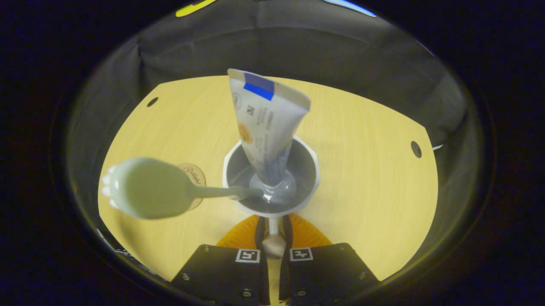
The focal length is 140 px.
Q1. 50 cm — is the wooden desktop at (x=362, y=170) closer than that to the camera?
A1. yes

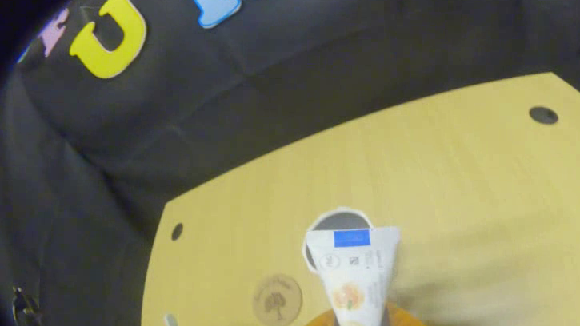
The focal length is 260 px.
Q2. 8 cm — is the toothpaste at (x=354, y=279) closer than that to the camera?
A2. no

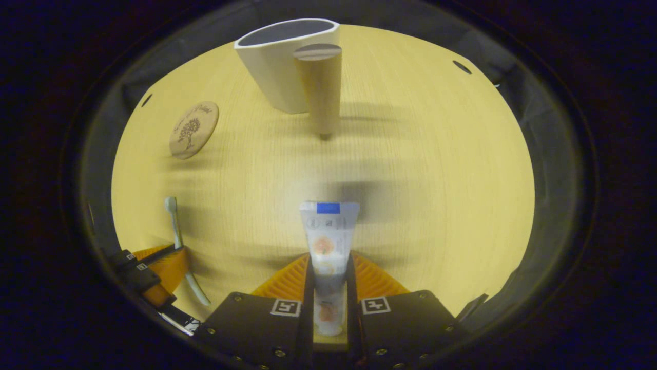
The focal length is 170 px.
Q3. 20 cm — is the cup at (x=279, y=67) closer than that to the camera?
A3. yes

